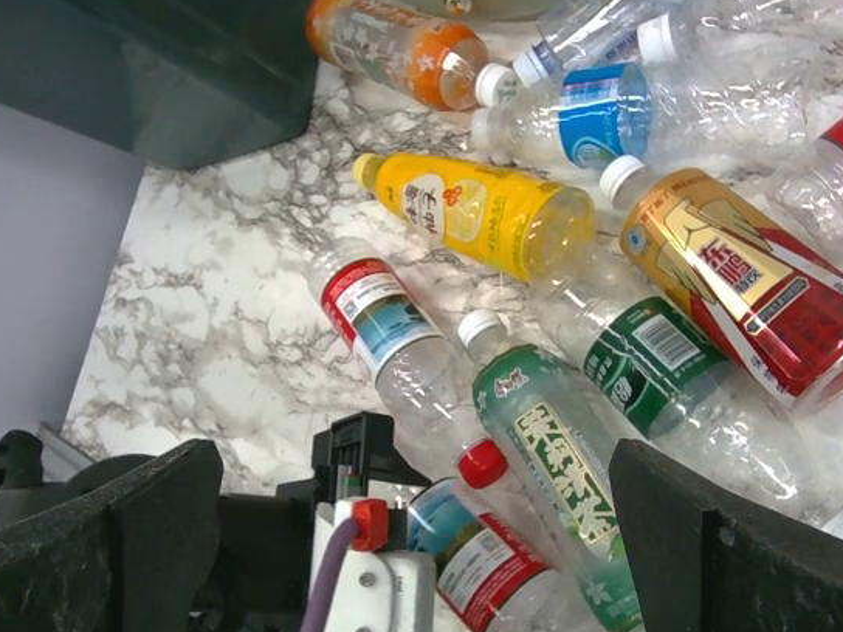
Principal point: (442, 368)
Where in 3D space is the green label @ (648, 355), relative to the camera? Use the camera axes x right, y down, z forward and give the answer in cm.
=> 11.2, -0.7, 36.5
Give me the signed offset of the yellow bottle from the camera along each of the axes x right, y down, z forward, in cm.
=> 4.1, -9.5, 42.1
